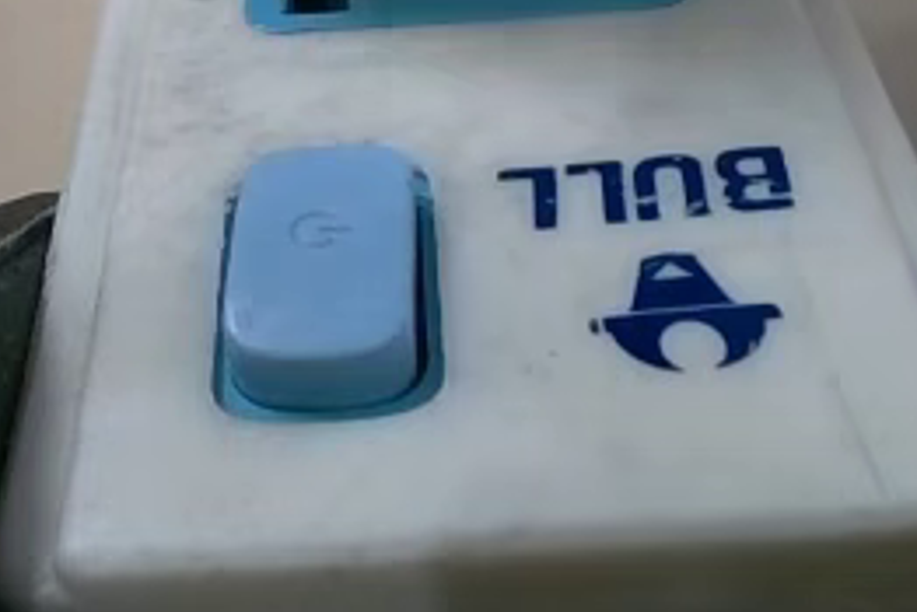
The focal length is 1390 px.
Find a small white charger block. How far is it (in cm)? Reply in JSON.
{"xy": [722, 477], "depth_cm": 6.6}
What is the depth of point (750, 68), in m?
0.086
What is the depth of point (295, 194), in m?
0.076
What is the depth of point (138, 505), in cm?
6.6
